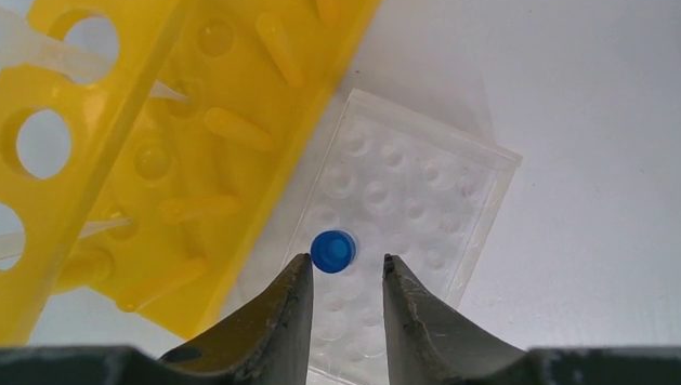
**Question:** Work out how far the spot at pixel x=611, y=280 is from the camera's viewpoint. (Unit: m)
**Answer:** 0.218 meters

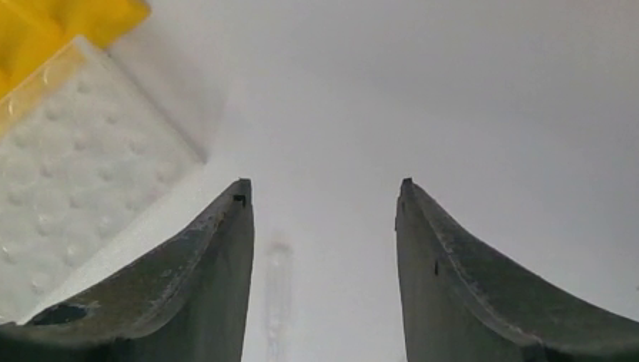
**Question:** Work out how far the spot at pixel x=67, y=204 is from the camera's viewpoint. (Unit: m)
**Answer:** 0.291 meters

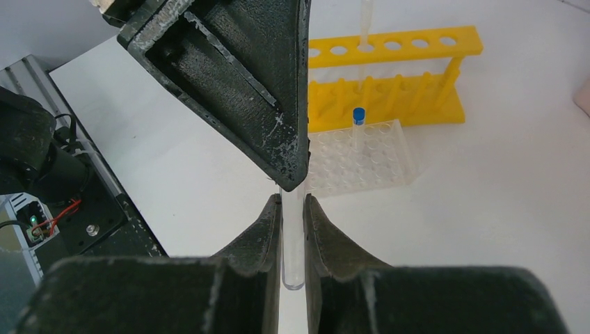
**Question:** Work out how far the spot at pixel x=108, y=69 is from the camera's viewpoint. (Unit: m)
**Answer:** 0.502 meters

